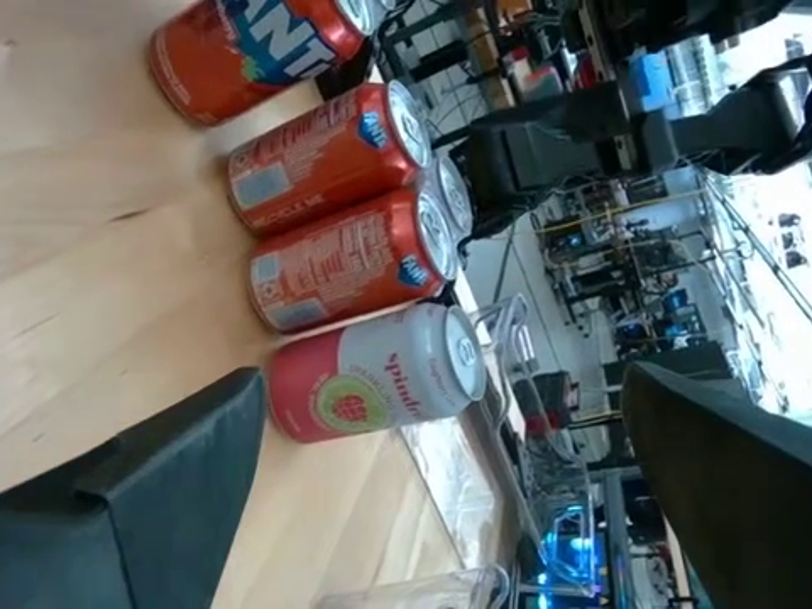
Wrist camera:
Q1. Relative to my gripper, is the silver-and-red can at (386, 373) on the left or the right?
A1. My answer: left.

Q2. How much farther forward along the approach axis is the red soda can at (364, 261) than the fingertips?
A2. Roughly 20.1 centimetres.

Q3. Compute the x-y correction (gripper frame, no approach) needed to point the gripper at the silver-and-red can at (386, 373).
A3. It's 1.1 centimetres left and 8.5 centimetres down.

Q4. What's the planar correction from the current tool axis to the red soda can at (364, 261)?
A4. Move 2.3 centimetres left and 3.3 centimetres down.

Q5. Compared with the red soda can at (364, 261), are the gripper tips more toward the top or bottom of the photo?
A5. The gripper tips are nearer the bottom of the photo than the red soda can at (364, 261).

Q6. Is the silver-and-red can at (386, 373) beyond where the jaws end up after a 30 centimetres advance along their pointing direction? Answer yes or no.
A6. no

